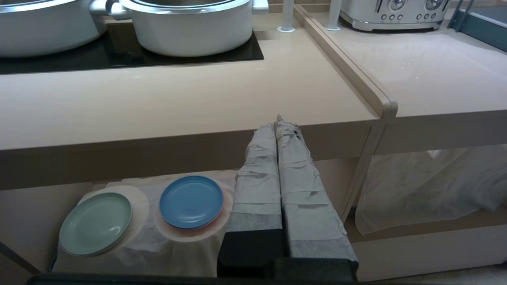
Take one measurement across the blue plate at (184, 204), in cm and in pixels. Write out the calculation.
Real size ≈ 18.7 cm
Edge pixels: (160, 212), (222, 192)
Size in the image = √((222 − 160)² + (212 − 192)²) = 65 px
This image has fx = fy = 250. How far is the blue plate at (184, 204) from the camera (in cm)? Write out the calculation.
Distance from the camera = focal length × real size ÷ size in the image = 250 × 18.7 ÷ 65 = 71.9 cm
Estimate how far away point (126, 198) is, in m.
0.762
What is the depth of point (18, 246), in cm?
62.0
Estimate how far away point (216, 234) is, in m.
0.707
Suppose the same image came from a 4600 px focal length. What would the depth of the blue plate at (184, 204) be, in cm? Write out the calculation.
Distance from the camera = focal length × real size ÷ size in the image = 4600 × 18.7 ÷ 65 = 1323.4 cm
